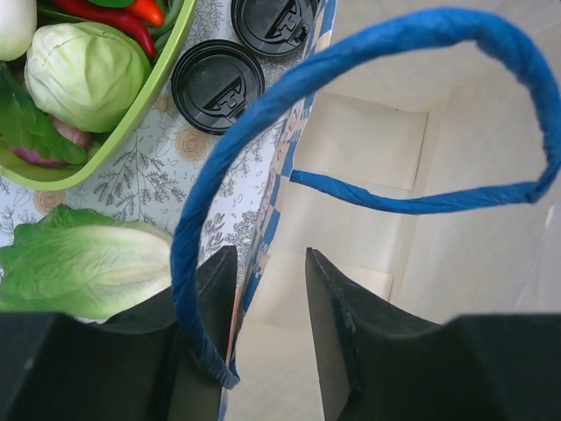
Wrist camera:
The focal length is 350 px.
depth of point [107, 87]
Maybe 277mm.

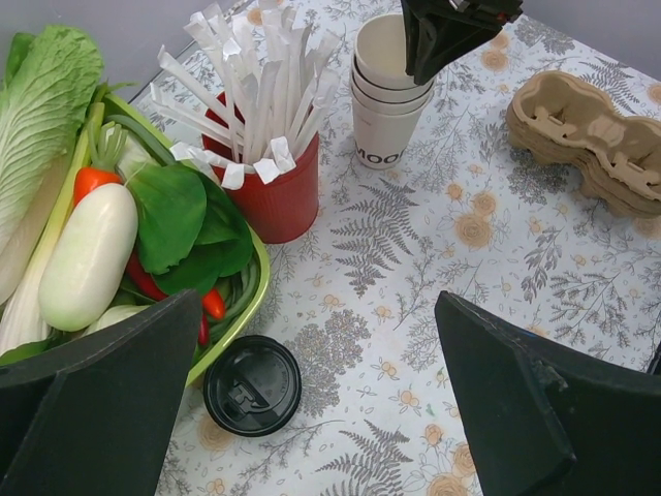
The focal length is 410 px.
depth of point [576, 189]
Maybe 514mm.

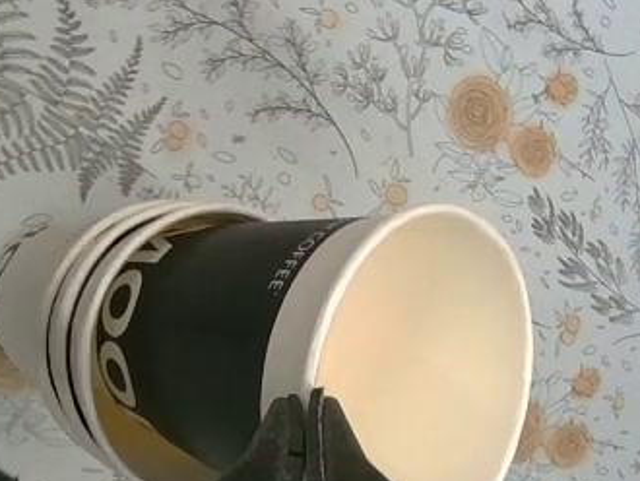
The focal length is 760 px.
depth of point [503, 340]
Maybe 197mm.

